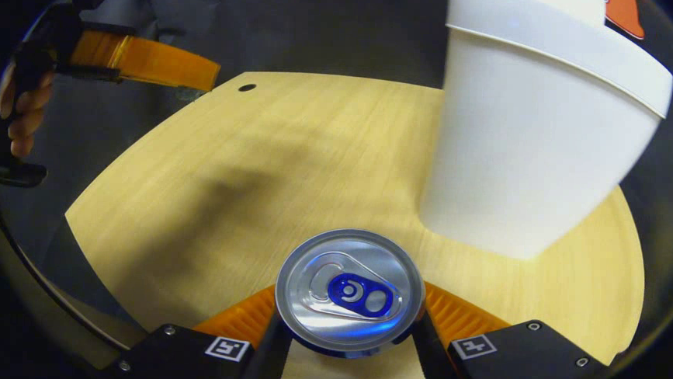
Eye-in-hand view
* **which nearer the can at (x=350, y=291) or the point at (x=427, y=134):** can at (x=350, y=291)
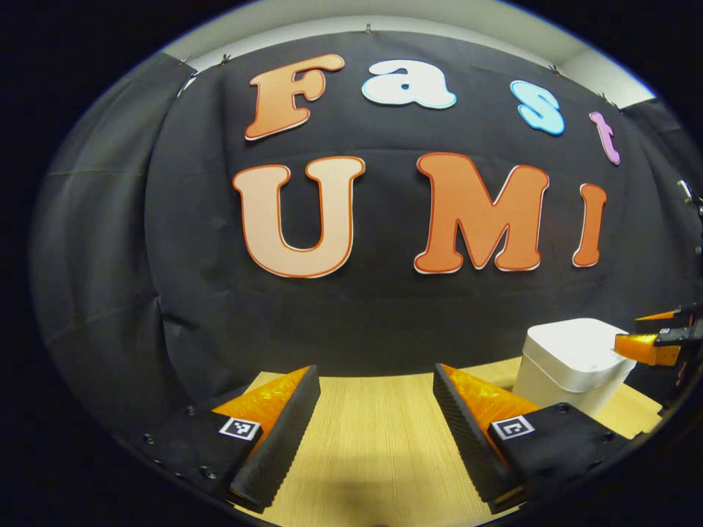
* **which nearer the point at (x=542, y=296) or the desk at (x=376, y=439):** desk at (x=376, y=439)
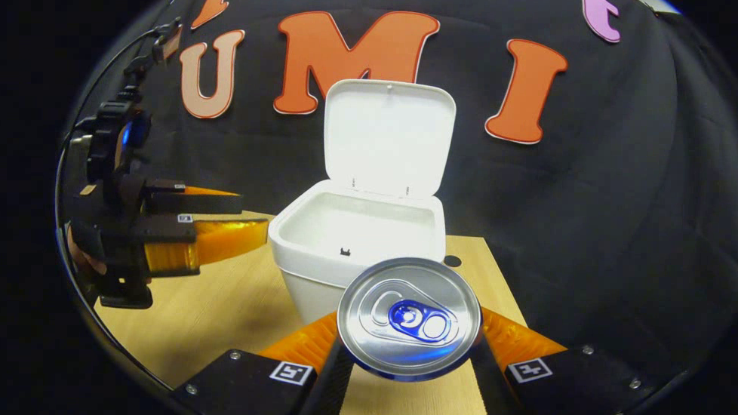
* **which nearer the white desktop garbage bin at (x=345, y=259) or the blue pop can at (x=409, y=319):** blue pop can
